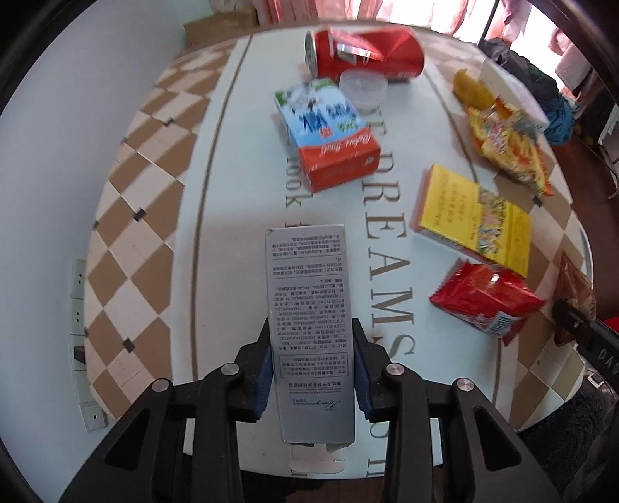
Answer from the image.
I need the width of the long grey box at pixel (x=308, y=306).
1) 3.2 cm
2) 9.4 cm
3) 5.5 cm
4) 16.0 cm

1

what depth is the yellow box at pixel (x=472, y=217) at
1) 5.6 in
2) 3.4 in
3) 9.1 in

1

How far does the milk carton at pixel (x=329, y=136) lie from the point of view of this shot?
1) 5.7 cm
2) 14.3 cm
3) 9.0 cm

2

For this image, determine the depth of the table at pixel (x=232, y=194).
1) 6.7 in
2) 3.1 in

1

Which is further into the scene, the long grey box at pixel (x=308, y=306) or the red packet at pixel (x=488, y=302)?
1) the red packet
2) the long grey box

1

